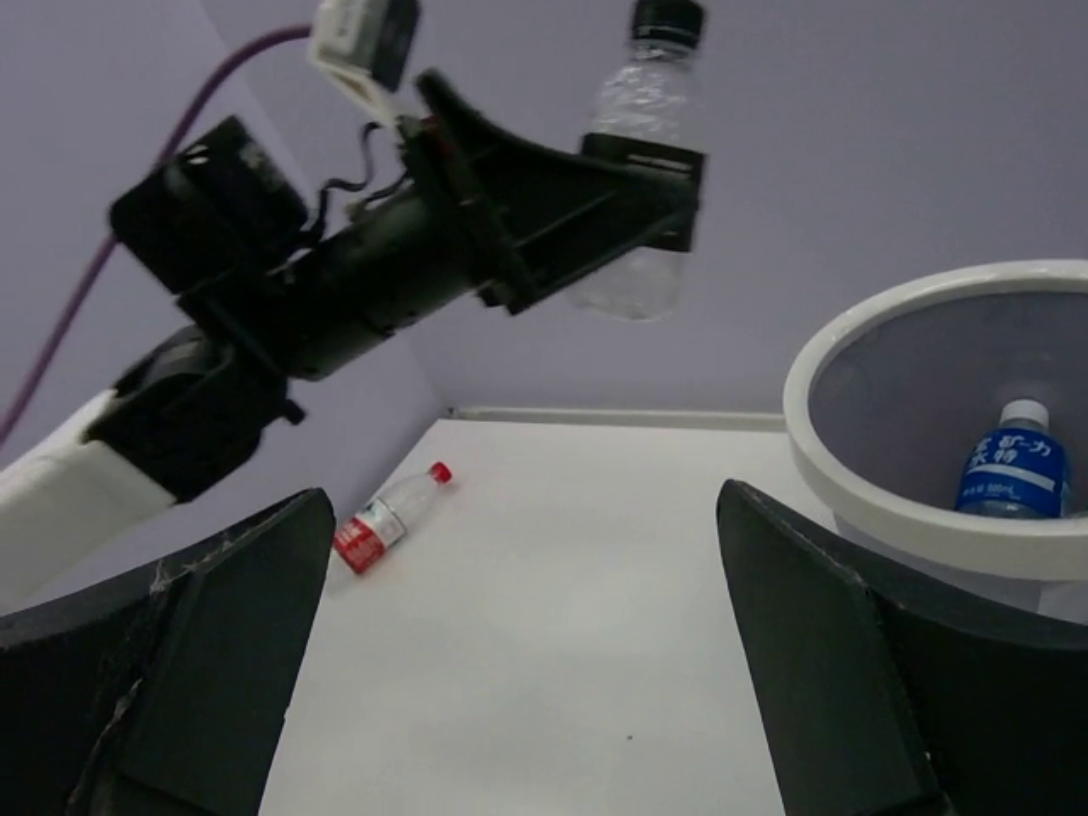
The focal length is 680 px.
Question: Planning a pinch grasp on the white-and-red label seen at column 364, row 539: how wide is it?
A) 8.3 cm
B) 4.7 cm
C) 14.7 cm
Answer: A

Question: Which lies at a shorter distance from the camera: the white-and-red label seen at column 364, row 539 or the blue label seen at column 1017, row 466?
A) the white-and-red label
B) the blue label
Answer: B

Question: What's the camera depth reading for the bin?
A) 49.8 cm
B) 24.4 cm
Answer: A

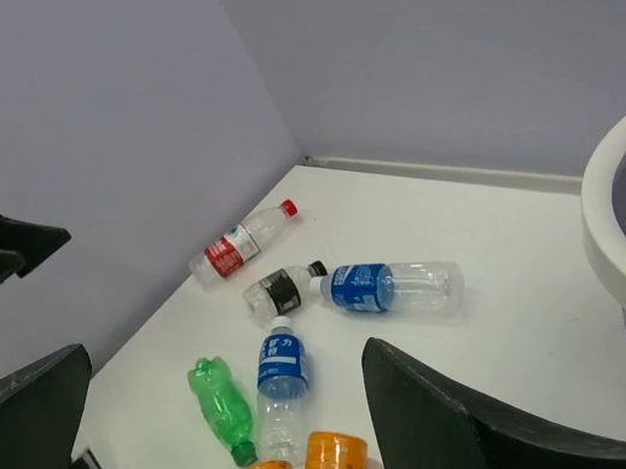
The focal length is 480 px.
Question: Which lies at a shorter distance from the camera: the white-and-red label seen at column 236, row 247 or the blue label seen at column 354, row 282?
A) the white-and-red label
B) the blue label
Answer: B

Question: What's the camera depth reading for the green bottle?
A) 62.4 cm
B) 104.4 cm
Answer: A

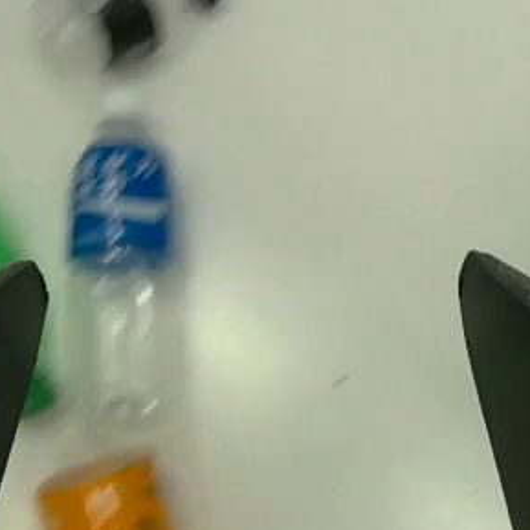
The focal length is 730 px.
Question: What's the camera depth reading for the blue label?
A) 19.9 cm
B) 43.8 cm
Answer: B

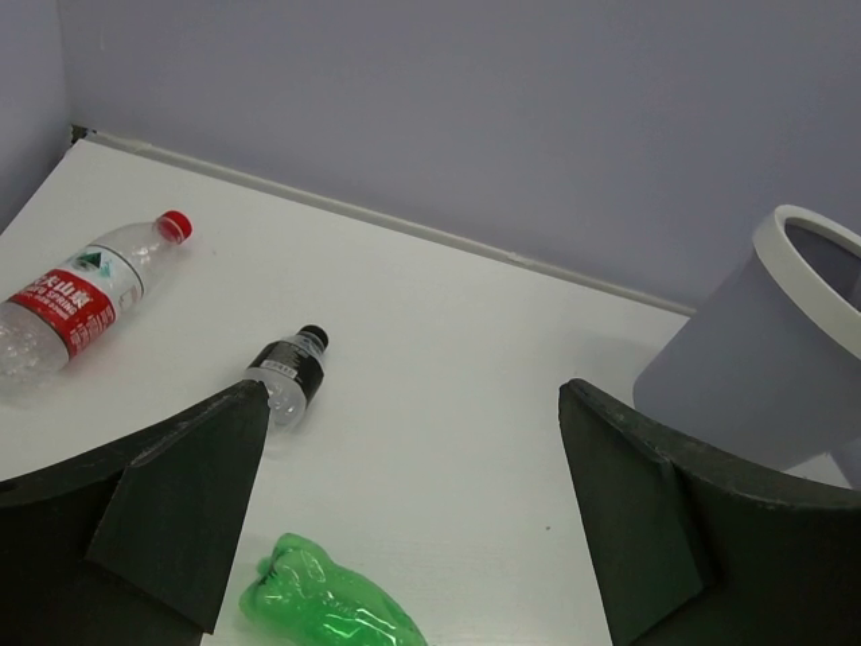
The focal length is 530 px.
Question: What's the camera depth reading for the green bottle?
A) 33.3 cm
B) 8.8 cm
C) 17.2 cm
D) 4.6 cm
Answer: A

